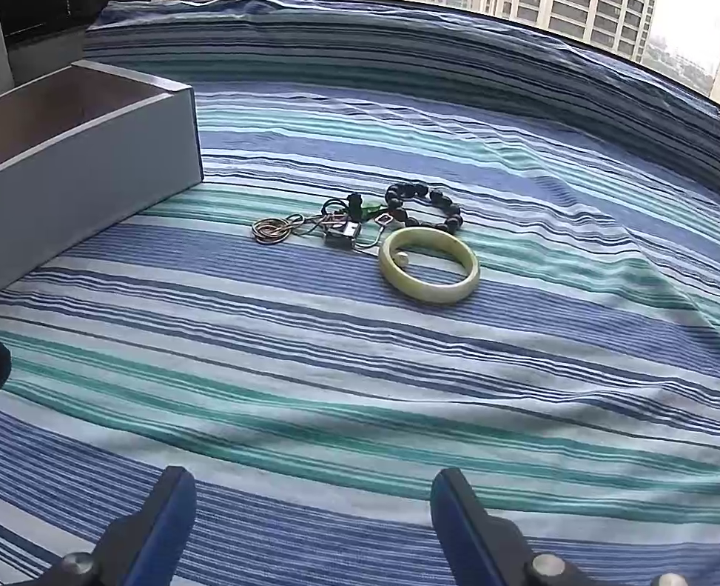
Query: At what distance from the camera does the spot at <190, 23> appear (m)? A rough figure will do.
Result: Around 0.64 m.
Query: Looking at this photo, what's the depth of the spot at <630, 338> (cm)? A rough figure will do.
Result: It's 32 cm away.
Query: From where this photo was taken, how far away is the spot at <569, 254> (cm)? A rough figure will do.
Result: 39 cm or so.
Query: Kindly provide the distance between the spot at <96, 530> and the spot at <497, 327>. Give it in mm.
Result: About 280 mm apart.
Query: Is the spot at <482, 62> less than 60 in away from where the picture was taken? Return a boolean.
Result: True
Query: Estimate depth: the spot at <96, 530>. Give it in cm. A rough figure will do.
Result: I'd say 18 cm.
